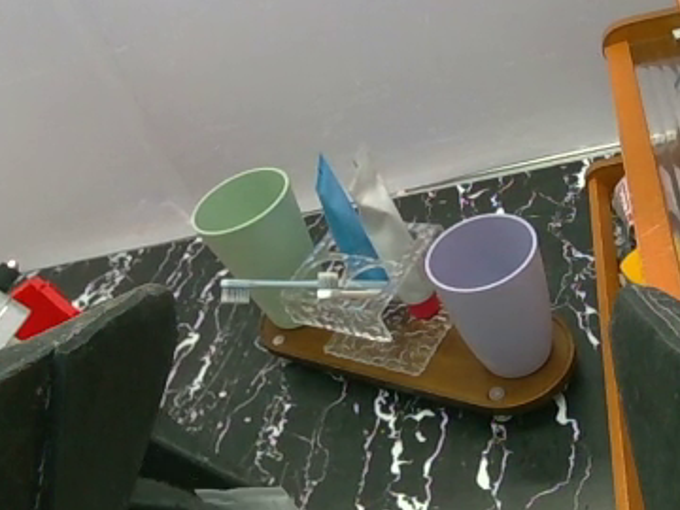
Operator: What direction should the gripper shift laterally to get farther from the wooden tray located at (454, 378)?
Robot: left
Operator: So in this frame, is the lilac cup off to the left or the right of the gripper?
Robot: right
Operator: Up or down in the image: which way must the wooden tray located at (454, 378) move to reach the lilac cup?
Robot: up
